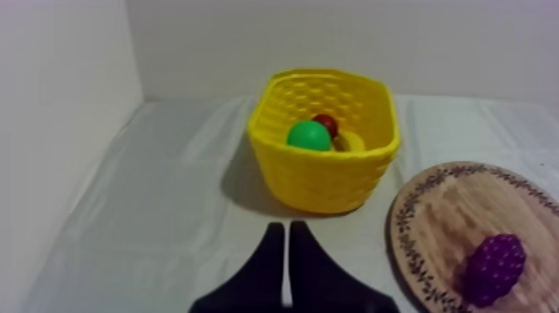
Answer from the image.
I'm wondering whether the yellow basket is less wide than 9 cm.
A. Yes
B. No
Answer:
B. No
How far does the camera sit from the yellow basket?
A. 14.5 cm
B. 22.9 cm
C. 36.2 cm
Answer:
C. 36.2 cm
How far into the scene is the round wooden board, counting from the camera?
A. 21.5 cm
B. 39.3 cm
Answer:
B. 39.3 cm
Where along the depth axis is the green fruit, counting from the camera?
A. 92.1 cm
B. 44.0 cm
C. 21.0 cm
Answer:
B. 44.0 cm
